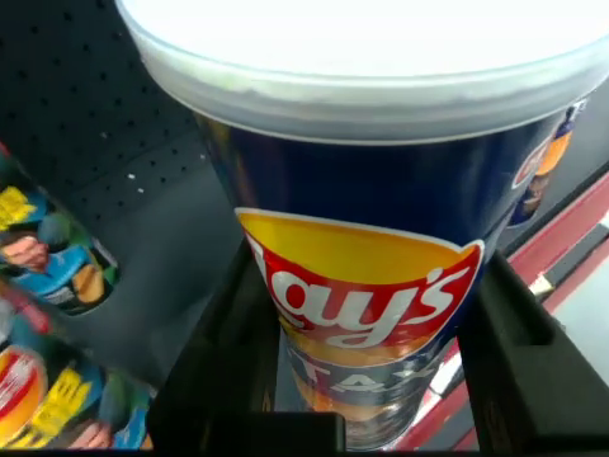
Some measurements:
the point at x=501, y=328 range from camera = 7.7 centimeters
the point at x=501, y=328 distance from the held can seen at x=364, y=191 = 4.6 centimeters
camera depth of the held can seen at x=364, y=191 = 5.2 centimeters
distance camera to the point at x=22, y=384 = 17.1 centimeters
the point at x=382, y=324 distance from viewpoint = 7.4 centimeters
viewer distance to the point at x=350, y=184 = 5.1 centimeters
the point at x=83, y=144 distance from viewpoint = 40.3 centimeters
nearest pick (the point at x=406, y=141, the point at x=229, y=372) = the point at x=406, y=141
